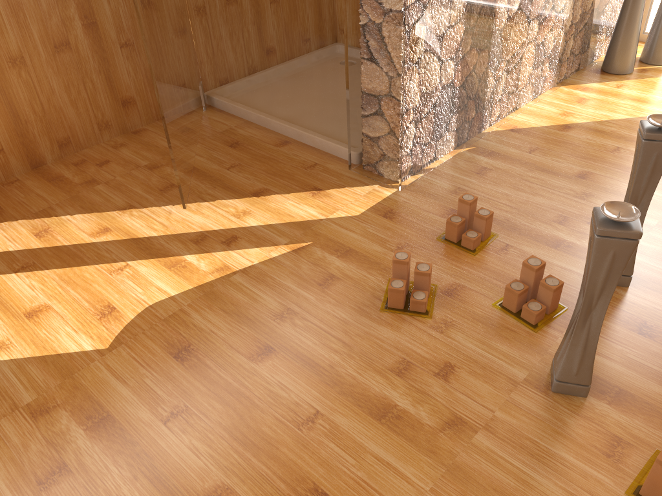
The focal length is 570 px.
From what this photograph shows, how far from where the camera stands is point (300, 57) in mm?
3118

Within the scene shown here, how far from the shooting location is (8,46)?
209cm

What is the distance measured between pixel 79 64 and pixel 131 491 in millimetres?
1774

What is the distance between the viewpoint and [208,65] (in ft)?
8.98

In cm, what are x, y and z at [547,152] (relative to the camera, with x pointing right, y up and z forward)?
(84, 37, 223)

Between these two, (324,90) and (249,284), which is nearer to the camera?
(249,284)

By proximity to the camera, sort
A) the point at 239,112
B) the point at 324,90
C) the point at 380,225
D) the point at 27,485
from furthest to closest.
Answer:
the point at 324,90 > the point at 239,112 > the point at 380,225 > the point at 27,485

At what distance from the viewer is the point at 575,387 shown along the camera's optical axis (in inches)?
50.7

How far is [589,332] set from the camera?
1204mm

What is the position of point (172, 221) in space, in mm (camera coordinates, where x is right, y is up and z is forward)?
(-545, 92, 1967)

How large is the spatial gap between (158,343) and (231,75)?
1.75 meters

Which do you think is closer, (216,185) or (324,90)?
(216,185)

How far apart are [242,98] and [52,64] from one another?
2.81 feet

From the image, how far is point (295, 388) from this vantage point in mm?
1360

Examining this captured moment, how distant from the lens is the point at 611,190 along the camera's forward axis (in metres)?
1.99

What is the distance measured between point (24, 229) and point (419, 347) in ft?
4.64

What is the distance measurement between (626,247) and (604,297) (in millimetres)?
138

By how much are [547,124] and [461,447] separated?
1659 millimetres

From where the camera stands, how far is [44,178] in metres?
2.26

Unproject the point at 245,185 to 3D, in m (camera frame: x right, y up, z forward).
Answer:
(-0.32, 0.23, 2.14)

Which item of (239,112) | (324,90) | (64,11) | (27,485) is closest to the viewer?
(27,485)

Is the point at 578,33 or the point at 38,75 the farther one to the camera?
the point at 578,33

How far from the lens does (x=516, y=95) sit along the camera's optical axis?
2430 mm
